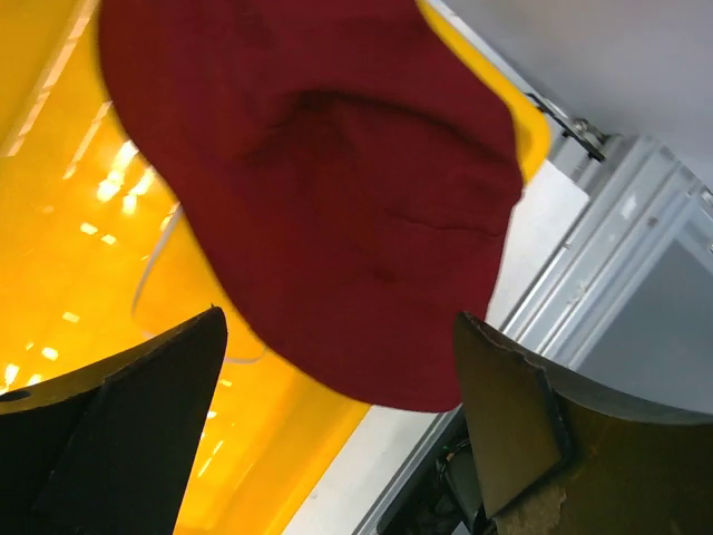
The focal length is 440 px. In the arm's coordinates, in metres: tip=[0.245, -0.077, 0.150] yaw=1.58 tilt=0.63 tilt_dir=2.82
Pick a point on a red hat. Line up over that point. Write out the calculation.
Red hat: pixel (335, 156)
Spot straight below the gripper: (302, 248)
Error right in the picture ≈ 0.018 m
Error up in the picture ≈ 0.051 m
Picture right, in the arm's axes = (cos(yaw), sin(yaw)) = (cos(1.58), sin(1.58)) = (-0.009, 1.000)
Picture up, in the arm's axes = (-sin(yaw), cos(yaw)) = (-1.000, -0.009)
Move = error right × picture right + error up × picture up = 0.018 × (-0.009, 1.000) + 0.051 × (-1.000, -0.009) = (-0.051, 0.018) m
Target = tip + move = (0.245, -0.077) + (-0.051, 0.018) = (0.194, -0.059) m
Distance to move = √((-0.051)² + 0.018²) = 0.054 m
Lined up before the move (within 0.02 m)? 0.054 ≥ 0.02, so no
